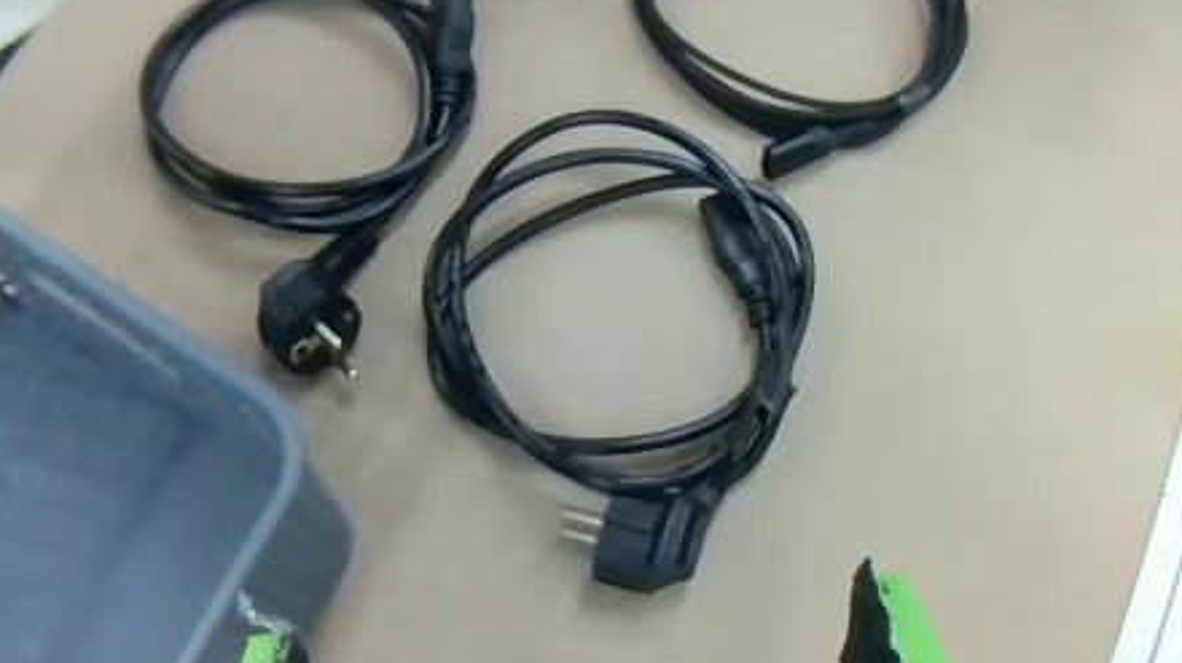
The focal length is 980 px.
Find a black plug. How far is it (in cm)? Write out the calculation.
Pixel: (648, 538)
Endpoints: (639, 499), (646, 592)
Apparent size = √((646 - 639)² + (592 - 499)²) = 93 px
True size ≈ 3.4 cm
Depth = focal length × true size / apparent size = 980 × 3.4 / 93 = 35.8 cm
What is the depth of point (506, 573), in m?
0.365
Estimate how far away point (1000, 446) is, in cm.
38.9
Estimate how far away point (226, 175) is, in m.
0.386
